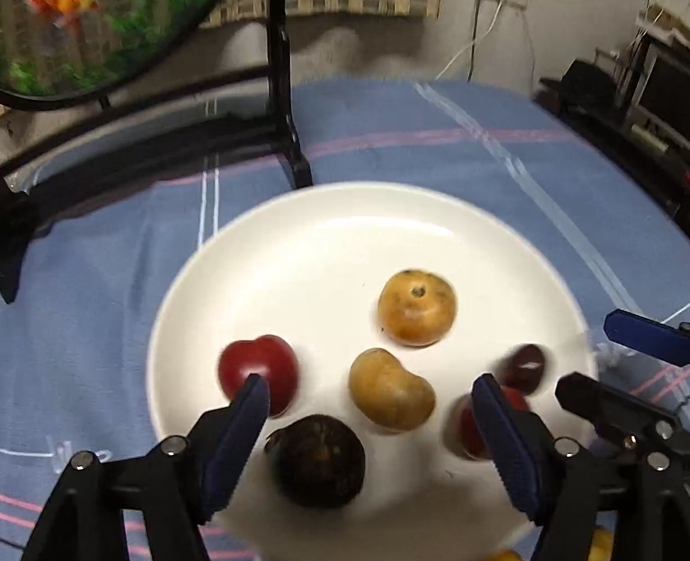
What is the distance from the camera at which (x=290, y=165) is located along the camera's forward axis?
0.31 m

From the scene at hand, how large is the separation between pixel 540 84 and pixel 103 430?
1499mm

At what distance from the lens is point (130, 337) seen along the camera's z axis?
0.20 m

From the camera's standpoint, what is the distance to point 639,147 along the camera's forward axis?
66.6cm

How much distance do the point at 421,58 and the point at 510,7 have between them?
0.40 m

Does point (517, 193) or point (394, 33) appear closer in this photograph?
point (517, 193)

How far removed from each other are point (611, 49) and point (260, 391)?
1.64 m

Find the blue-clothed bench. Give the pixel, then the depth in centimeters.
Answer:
(481, 156), 33.9 centimeters

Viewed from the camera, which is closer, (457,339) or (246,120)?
(457,339)

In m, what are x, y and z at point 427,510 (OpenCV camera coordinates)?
(0.039, 0.114, 0.140)

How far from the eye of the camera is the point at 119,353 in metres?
0.19

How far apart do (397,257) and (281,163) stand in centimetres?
17.8

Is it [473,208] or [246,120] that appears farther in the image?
[246,120]

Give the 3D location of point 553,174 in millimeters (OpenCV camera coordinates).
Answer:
(236, -124, 328)

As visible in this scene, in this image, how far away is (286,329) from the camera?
0.21 meters

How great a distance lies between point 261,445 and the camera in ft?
0.53

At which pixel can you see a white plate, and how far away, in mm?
(313, 246), 246 mm

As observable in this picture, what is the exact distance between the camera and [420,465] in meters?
0.16

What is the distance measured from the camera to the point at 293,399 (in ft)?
0.54
